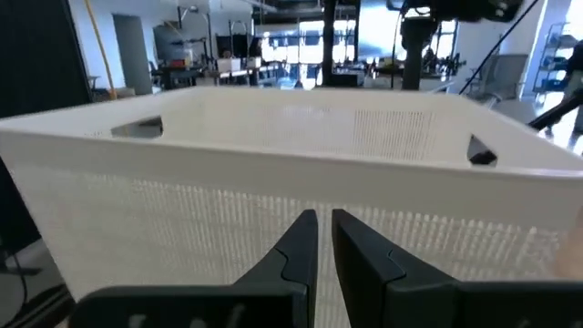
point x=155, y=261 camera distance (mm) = 204
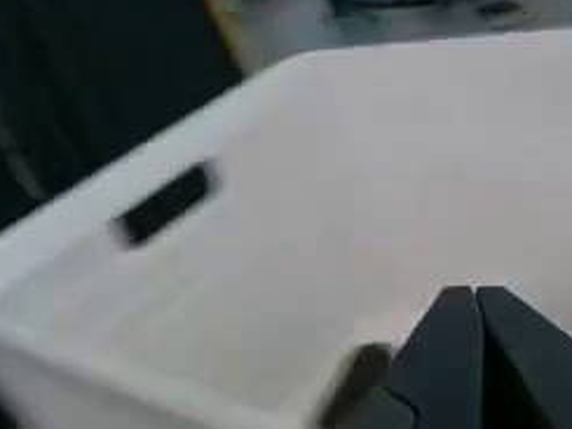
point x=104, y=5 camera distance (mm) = 2158
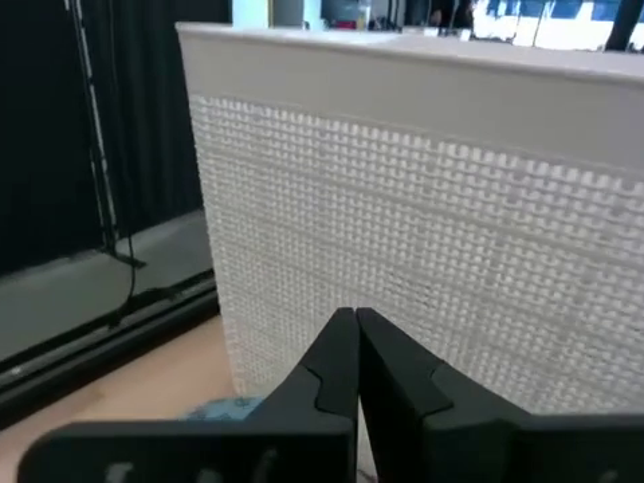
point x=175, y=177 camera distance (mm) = 2111
